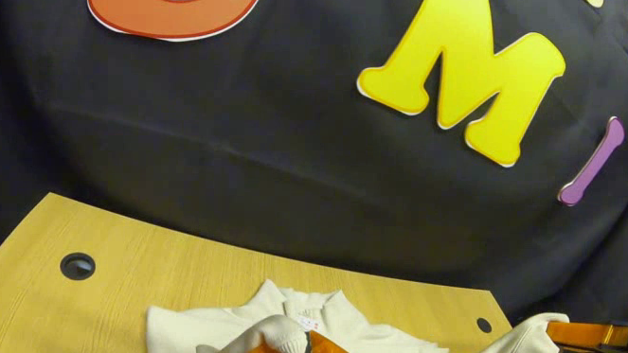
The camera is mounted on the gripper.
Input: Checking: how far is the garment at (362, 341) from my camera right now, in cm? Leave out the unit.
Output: 41.1
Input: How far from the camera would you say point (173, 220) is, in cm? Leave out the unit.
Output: 46.2
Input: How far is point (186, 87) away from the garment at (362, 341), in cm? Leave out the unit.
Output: 49.7
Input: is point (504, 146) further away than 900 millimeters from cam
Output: no
